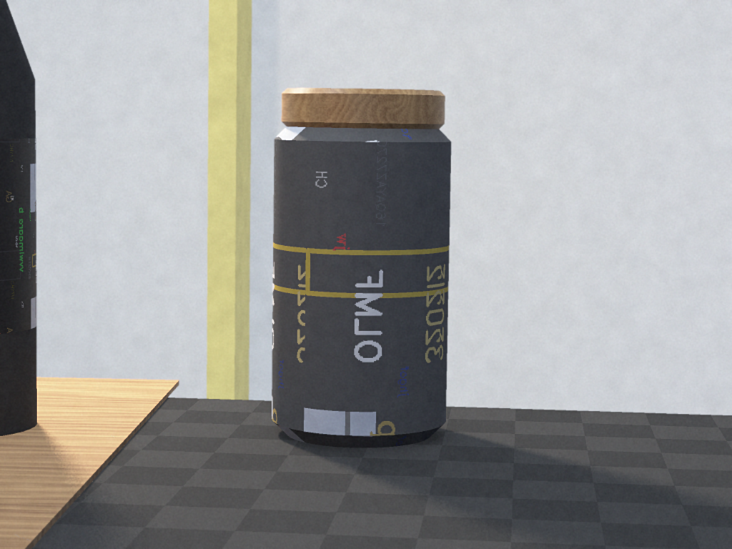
Which has more distance from the camera: the jar located at (360, 266) or the surface at (730, 282)? Answer: the surface at (730, 282)
Which one's nearer, the surface at (21, 92) or the surface at (522, 156)? Answer: the surface at (21, 92)
How far is the surface at (718, 224) from where the picture was taken? Answer: 3.63 m
Tell me how far into the scene the surface at (342, 11) sits, measured from the camera. Answer: 3.88 m
Can you measure the surface at (21, 92) to the jar located at (360, 266)? Answer: 0.15 m
Does the surface at (304, 404) sit beyond the 0.4 m mark from the camera? (Y/N) Answer: Y
If I'm looking through this camera, how far away is the surface at (402, 224)? Answer: 0.62 m
